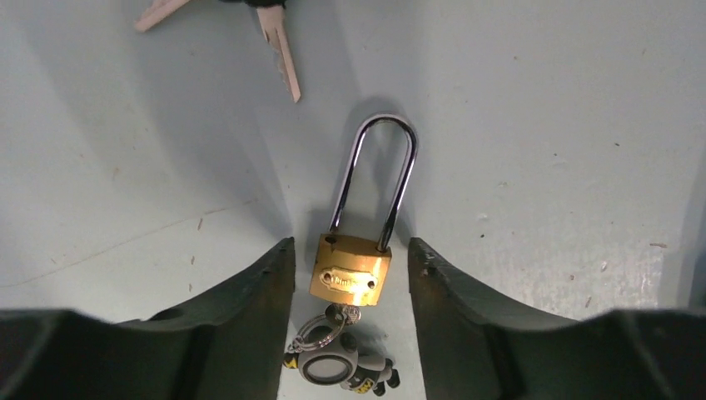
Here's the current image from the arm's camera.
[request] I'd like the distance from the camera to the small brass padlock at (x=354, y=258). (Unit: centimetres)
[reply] 13.5 cm
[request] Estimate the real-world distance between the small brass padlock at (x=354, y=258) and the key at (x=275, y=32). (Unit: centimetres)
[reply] 8.3 cm
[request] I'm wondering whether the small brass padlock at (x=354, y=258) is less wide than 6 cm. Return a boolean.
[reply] true
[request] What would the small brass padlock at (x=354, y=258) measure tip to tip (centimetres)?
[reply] 7.4 cm
